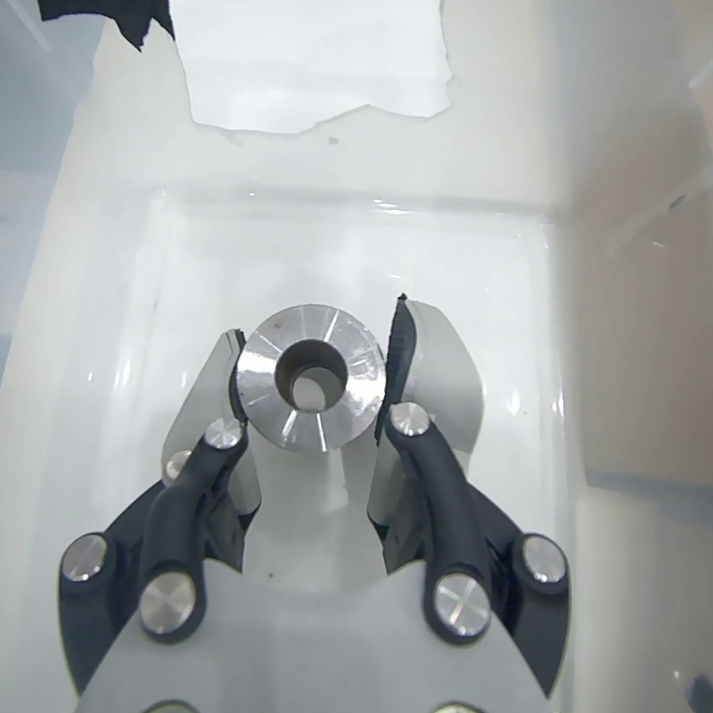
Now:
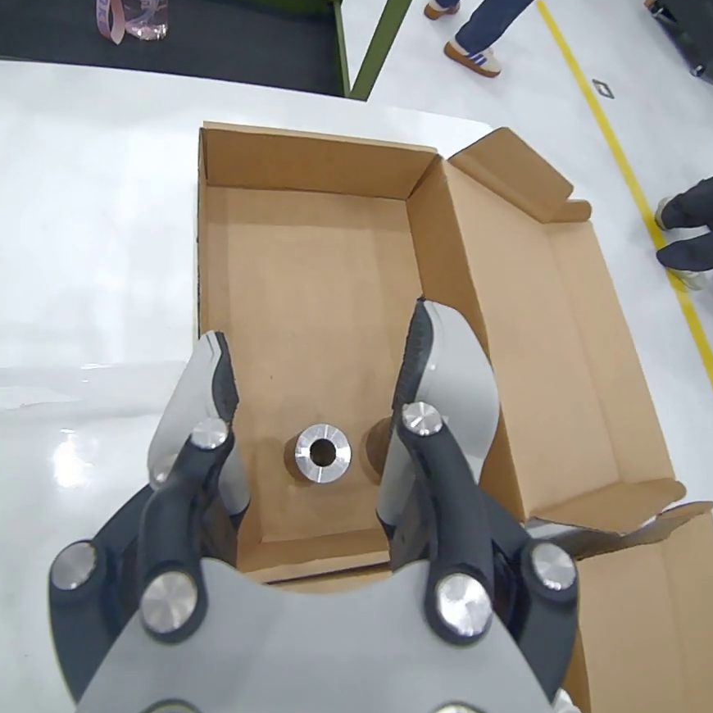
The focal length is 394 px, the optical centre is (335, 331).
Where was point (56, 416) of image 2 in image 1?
[336, 195]
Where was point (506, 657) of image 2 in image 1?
on the gripper
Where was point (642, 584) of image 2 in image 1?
out of view
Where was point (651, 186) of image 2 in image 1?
out of view
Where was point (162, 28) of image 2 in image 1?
out of view
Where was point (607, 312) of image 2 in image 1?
out of view
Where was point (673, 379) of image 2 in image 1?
out of view
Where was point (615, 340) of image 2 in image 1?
out of view
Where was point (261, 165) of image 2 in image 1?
out of view
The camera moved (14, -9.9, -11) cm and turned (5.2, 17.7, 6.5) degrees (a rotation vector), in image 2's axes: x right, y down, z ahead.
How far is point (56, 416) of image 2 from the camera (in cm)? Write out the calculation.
Match in image 1: (336, 195)
Lens distortion: small
Without the rotation = (336, 195) rotated by (-5.2, -17.7, -6.5) degrees = (198, 236)
Shift in y = 236 - 416 = -180 px
Pixels from centre = 236 - 331 = -95 px
Depth = (focal length * move down - pixels from centre * move ahead) / shift = (394 * (-9.9) - (-95) * (-11)) / (-180) = (-3900.6 - 1045) / (-180) = -4945.6 / (-180) = 27.5 cm
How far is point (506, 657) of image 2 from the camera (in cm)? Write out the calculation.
Match in image 1: it moves with the camera, so can't triangulate
Depth ≈ 5.1 cm
